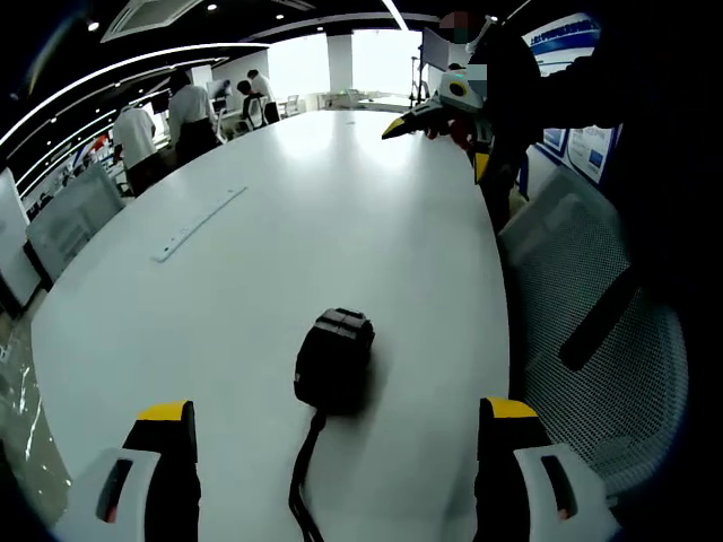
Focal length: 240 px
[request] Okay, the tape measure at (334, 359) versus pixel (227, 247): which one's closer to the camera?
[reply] the tape measure at (334, 359)
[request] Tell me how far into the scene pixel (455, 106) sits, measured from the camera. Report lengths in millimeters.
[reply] around 263 millimeters
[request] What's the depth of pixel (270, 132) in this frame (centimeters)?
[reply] around 105.0 centimeters
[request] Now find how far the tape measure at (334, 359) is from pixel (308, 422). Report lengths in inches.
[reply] around 3.7 inches
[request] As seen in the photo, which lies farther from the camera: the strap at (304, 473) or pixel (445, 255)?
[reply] pixel (445, 255)
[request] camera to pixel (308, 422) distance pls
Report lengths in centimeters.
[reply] around 20.2 centimeters
